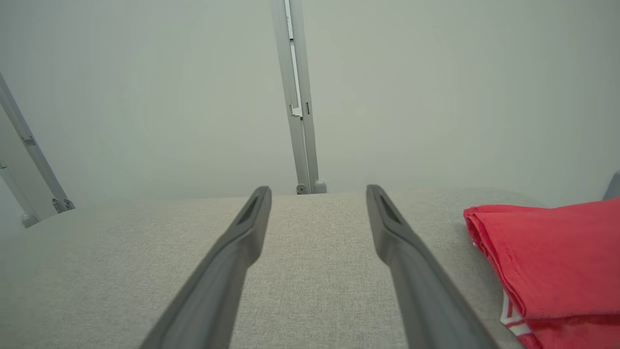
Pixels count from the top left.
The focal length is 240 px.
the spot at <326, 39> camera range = 64.3 cm
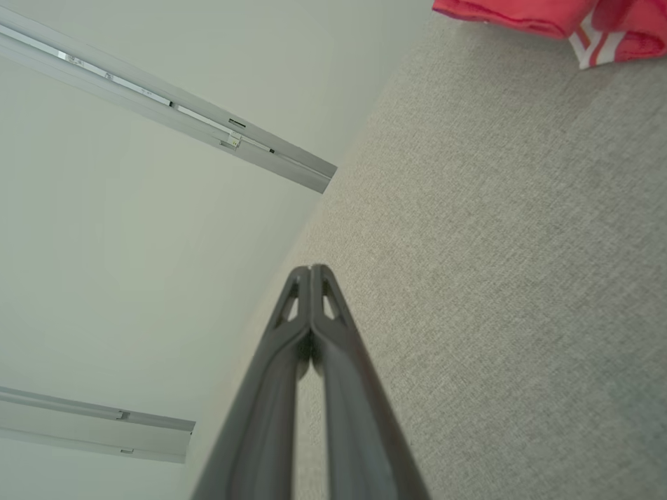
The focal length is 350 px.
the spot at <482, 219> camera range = 20.8 cm
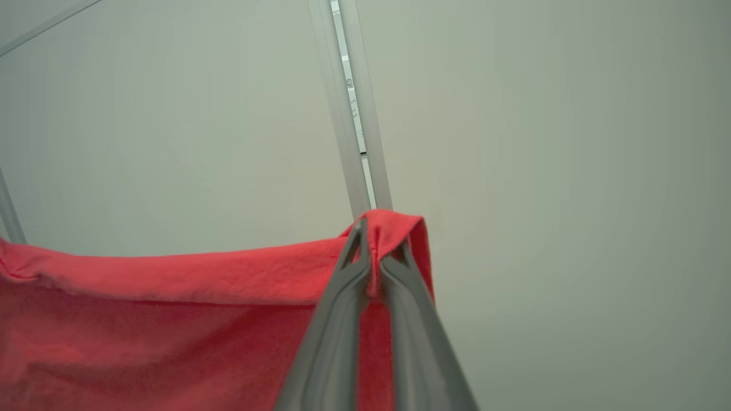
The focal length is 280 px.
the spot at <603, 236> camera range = 48.1 cm
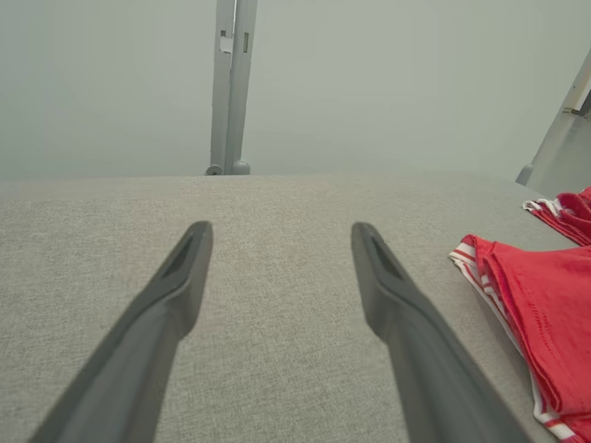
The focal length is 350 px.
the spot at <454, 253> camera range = 34.4 cm
